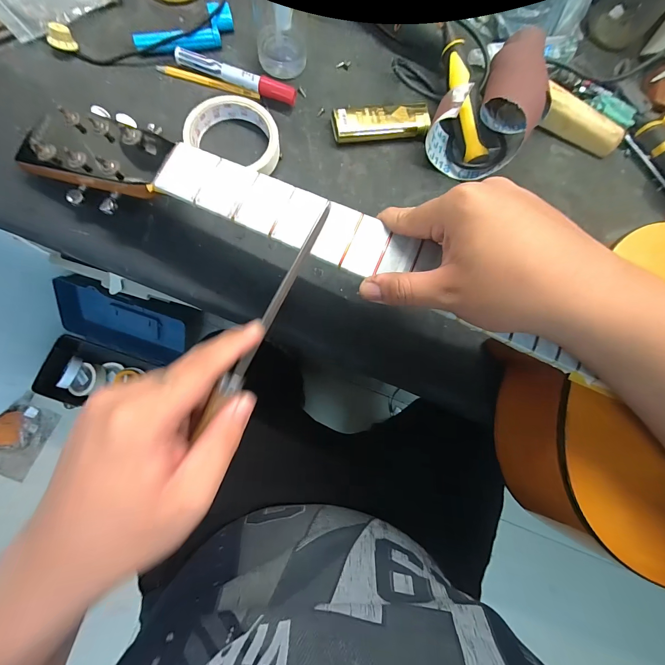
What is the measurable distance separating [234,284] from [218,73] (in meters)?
0.232

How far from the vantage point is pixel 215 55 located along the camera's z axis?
0.345m

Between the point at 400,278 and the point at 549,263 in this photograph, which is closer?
the point at 549,263

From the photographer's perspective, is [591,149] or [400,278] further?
[591,149]

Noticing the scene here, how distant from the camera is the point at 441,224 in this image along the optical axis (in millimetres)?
188

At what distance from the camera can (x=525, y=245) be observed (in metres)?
0.164

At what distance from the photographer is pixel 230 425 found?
18.8cm

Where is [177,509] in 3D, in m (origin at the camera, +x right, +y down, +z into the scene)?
(-0.080, 0.092, 0.158)

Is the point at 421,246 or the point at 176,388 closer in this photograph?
the point at 176,388

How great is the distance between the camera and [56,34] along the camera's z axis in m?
0.306

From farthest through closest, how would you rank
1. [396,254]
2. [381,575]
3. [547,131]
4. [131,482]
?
[547,131], [381,575], [396,254], [131,482]

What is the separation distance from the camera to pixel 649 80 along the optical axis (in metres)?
0.388

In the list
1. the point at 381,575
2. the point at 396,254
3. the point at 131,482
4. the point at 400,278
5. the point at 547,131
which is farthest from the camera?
the point at 547,131

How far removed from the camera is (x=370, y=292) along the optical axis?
0.222 m

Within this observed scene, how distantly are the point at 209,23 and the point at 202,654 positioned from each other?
0.573 meters

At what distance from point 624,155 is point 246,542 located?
0.647 m

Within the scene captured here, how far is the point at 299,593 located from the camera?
0.255 m

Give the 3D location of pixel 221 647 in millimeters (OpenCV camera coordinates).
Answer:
(-75, 212, 203)

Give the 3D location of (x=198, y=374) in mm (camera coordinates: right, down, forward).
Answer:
(-74, 23, 168)

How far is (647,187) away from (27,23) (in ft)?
2.366

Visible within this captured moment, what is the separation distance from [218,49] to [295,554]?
1.807 feet

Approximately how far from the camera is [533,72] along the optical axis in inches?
11.81

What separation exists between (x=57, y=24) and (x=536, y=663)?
684 millimetres
